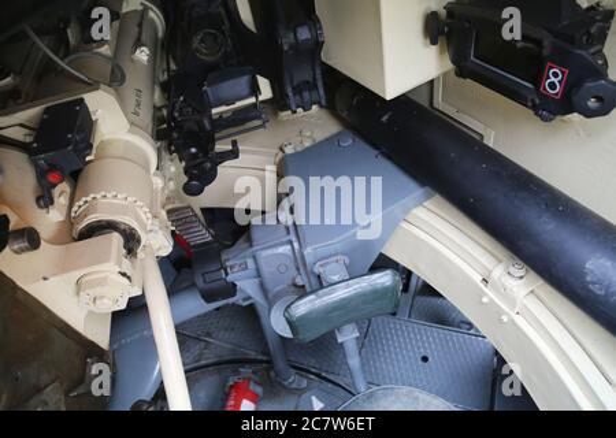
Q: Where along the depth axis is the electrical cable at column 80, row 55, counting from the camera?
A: 176.5 cm.
